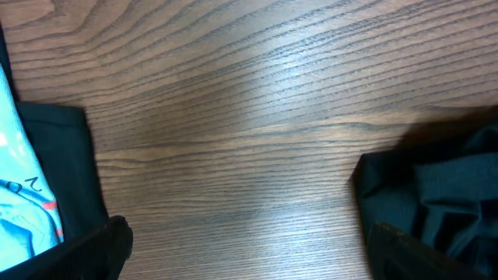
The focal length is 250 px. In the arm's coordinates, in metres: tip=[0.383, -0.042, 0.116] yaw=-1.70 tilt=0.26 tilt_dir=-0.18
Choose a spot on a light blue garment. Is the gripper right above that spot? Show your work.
Light blue garment: at (29, 218)
Spot straight below the gripper: (246, 151)
Gap right in the image ~ -0.182 m
Gap up in the image ~ -0.056 m
Image right, in the arm's axes = (cos(yaw), sin(yaw)) = (cos(-1.70), sin(-1.70)) = (-0.129, -0.992)
Image up, in the arm's axes = (-sin(yaw), cos(yaw)) = (0.992, -0.129)
Move = gap right * image right + gap up * image up = -0.182 * (-0.129, -0.992) + (-0.056) * (0.992, -0.129) = (-0.032, 0.188) m
Goal = tip + move = (0.383, -0.042) + (-0.032, 0.188) = (0.351, 0.146) m
Distance to move = sqrt((-0.032)**2 + 0.188**2) = 0.191 m
Lined up (within 0.02 m)? 0.191 >= 0.02, so no
